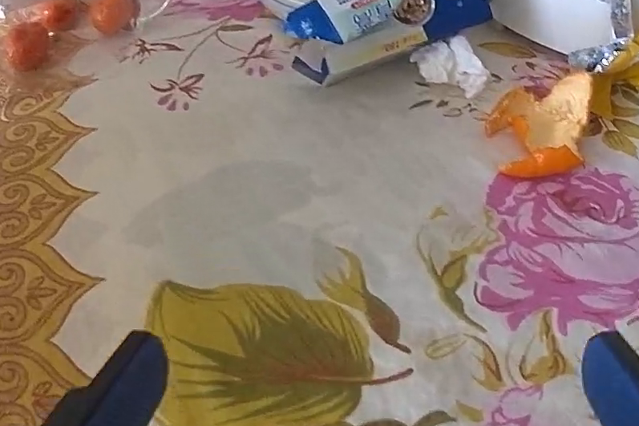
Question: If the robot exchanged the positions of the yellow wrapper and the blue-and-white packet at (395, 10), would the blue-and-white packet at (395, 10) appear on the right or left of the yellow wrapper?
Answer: right

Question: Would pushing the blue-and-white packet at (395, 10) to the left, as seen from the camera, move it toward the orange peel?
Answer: no

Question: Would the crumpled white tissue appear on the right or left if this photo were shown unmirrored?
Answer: right

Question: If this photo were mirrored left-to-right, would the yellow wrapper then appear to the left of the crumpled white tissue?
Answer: yes

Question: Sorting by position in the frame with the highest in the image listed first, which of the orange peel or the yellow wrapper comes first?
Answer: the yellow wrapper

